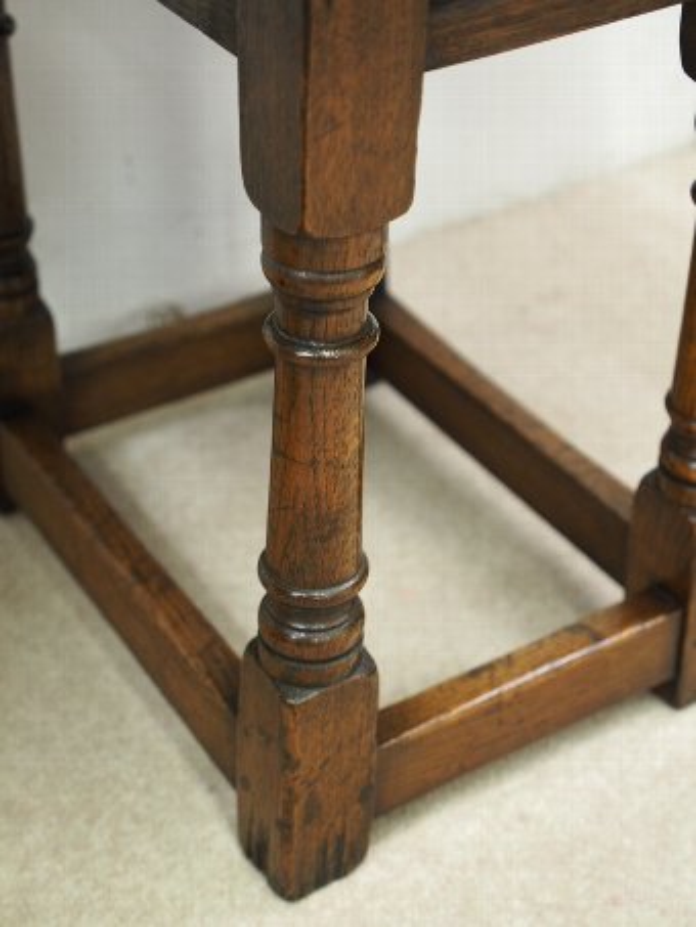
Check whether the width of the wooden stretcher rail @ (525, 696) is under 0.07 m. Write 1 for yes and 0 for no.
1
